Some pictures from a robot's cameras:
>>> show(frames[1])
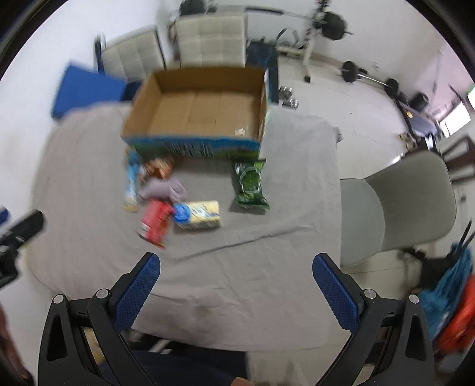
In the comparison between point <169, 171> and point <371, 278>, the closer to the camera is point <169, 171>.
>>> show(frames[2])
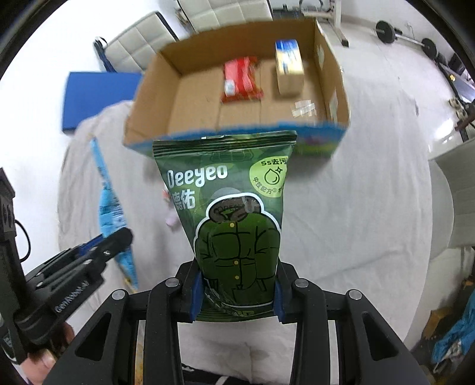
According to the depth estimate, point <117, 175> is 0.372 m from the camera.
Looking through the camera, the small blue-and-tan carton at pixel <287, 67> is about 0.209 m away.
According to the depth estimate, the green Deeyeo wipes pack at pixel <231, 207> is 0.077 m from the camera.
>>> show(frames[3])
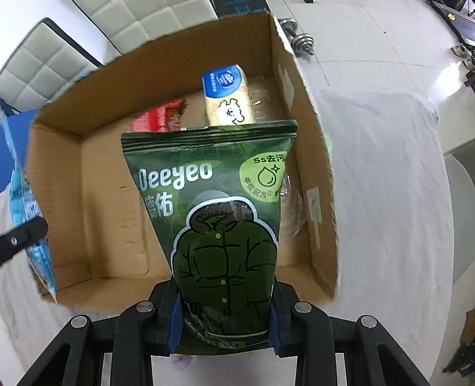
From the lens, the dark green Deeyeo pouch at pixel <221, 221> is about 0.076 m away.
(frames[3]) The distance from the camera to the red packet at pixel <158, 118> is 0.244 m.
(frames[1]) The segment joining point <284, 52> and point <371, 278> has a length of 2.358 m.
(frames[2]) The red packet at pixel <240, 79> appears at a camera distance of 0.279 m.
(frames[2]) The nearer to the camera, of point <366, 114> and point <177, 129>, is point <366, 114>.
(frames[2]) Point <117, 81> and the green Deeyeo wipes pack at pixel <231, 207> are 0.981 m apart.
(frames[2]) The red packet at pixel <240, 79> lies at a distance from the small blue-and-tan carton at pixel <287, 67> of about 0.101 m.
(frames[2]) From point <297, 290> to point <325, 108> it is 0.284 m.
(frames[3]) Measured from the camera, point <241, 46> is 0.201 m away.
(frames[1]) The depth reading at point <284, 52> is 1.502 m.
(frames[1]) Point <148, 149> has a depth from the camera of 0.435 m.
